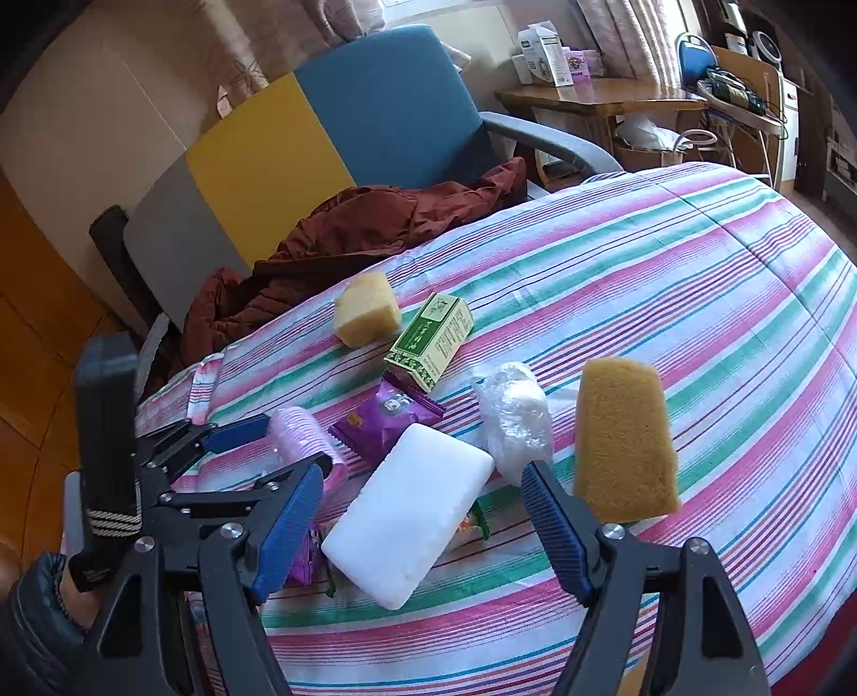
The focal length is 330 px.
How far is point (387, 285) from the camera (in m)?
0.281
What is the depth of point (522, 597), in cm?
14.3
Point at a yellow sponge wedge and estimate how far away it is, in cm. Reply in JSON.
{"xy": [626, 458], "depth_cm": 12.5}
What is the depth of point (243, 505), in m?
0.139
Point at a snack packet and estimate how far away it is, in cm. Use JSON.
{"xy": [370, 429], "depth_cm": 21.1}
